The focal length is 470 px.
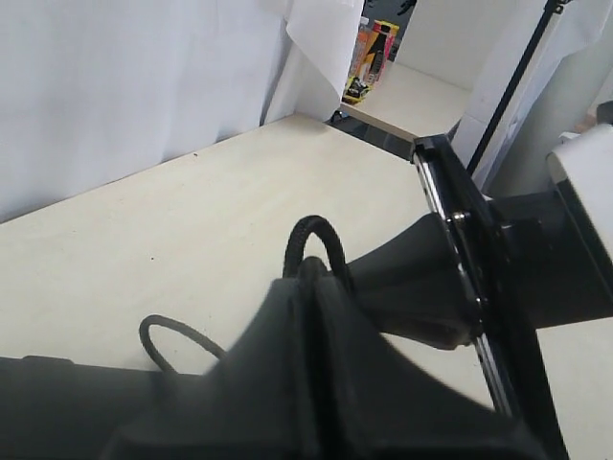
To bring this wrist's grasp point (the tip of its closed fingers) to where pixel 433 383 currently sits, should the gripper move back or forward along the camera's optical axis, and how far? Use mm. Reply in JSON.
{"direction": "back", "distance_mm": 51}

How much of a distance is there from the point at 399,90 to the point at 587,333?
4.155 ft

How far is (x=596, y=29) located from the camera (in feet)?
3.745

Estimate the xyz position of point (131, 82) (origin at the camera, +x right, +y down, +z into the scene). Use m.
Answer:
(-0.192, -0.139, 0.527)

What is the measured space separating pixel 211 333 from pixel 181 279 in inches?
2.88

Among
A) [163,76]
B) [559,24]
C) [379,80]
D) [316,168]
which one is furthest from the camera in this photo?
[379,80]

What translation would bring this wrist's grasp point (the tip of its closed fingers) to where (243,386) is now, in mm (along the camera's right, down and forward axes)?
(-11, -6, -51)

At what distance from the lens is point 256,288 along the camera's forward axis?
1.573 feet

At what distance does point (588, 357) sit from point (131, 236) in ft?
1.763

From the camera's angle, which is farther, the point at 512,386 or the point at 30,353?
the point at 30,353

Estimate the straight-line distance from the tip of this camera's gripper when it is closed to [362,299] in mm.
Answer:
110

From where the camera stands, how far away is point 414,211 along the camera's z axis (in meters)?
0.781

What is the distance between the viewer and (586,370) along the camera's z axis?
53.5 cm

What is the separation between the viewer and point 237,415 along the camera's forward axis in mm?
60

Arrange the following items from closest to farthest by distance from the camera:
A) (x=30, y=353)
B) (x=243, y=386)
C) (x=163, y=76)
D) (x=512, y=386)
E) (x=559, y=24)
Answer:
1. (x=243, y=386)
2. (x=512, y=386)
3. (x=30, y=353)
4. (x=163, y=76)
5. (x=559, y=24)

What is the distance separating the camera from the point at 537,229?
0.662 ft

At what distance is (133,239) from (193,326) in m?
0.133

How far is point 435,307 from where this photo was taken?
21.2 centimetres

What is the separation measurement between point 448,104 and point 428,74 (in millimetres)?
578

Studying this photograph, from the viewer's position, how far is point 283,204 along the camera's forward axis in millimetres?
656

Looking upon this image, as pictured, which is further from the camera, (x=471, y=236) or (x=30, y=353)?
(x=30, y=353)

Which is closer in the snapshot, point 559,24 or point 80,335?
point 80,335

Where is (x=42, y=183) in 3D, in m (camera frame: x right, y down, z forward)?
(-0.263, -0.025, 0.478)

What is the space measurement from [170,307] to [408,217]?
44.7 cm

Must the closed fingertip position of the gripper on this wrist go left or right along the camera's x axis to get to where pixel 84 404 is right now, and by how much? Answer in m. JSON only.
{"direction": "left", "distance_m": 0.118}

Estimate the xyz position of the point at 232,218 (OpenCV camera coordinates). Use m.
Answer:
(-0.090, 0.013, 0.582)

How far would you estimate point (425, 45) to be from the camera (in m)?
2.235
